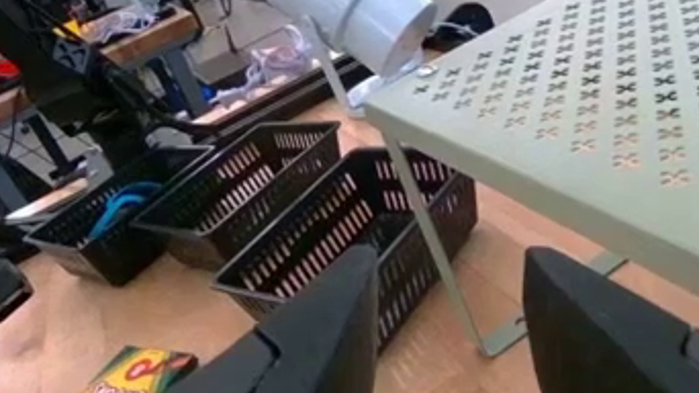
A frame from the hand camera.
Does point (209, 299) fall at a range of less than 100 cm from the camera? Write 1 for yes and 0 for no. 1
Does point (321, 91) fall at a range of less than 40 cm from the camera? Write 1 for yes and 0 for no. 0
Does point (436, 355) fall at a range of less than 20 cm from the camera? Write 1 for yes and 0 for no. 0
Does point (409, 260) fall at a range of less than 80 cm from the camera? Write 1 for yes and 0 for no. 1
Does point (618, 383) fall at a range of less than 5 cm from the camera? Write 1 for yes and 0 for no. 0
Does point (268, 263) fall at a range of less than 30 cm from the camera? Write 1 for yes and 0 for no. 0
